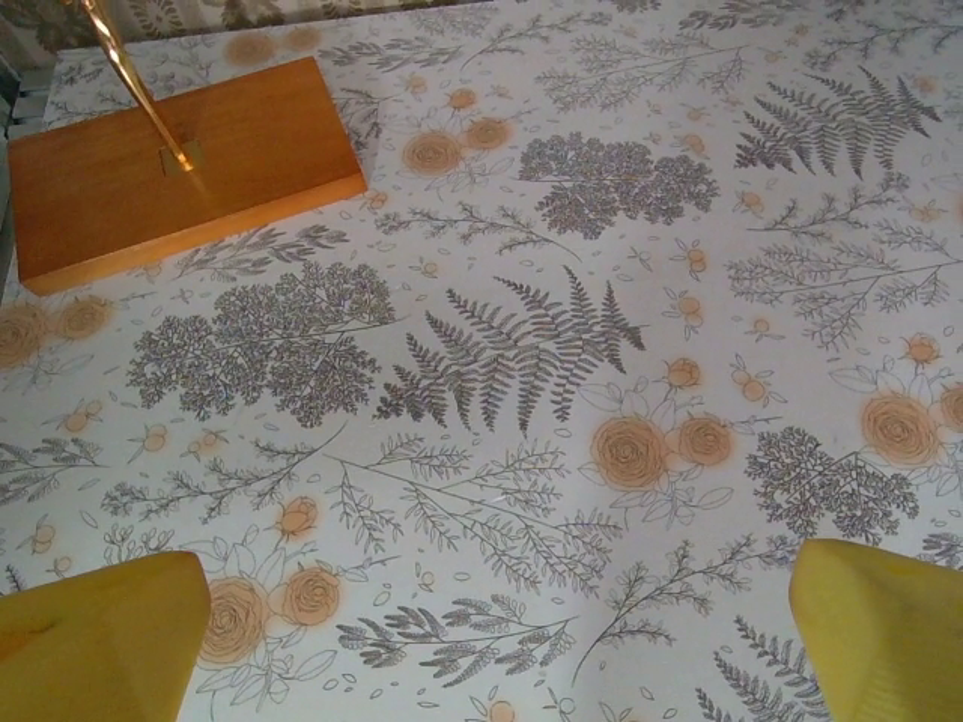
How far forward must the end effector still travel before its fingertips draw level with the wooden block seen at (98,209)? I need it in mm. 296 millimeters.
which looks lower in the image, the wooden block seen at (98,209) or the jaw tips The jaw tips.
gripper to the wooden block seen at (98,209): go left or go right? Left.
